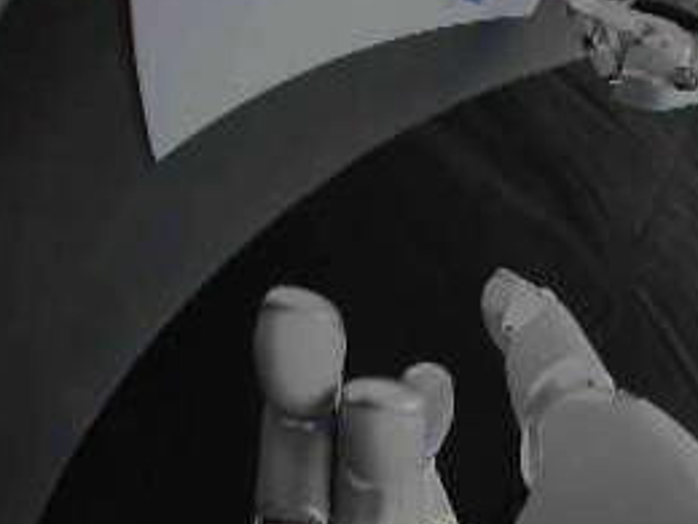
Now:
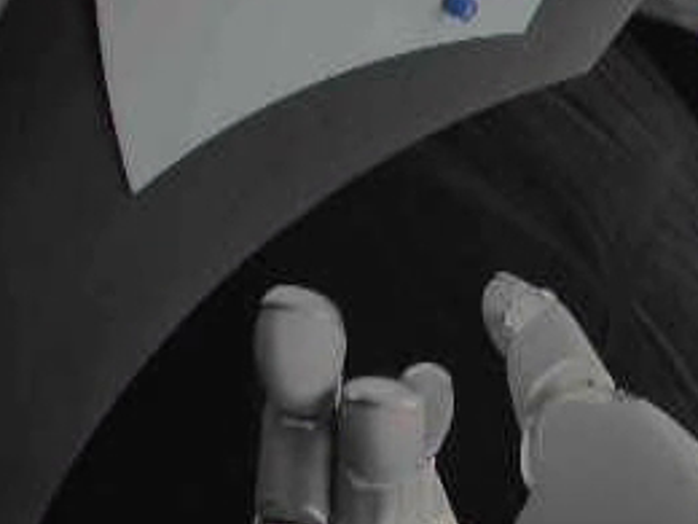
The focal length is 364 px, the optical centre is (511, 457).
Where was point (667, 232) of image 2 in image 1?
[669, 218]
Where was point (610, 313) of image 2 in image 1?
[613, 297]
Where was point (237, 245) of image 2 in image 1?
[252, 218]
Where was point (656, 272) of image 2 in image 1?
[658, 258]
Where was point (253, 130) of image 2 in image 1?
[273, 102]
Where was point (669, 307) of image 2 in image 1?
[672, 293]
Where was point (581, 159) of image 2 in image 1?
[584, 144]
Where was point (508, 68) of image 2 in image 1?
[518, 51]
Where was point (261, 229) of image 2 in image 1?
[275, 203]
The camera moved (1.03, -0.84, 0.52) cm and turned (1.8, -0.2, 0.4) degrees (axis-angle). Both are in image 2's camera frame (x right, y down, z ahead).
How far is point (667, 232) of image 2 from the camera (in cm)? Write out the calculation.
Same point in image 1: (669, 218)
Lens distortion: too large to triangulate
Estimated depth ≈ 132.6 cm
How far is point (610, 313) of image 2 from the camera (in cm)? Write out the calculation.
Same point in image 1: (613, 297)
Lens distortion: too large to triangulate
Estimated depth ≈ 99.9 cm
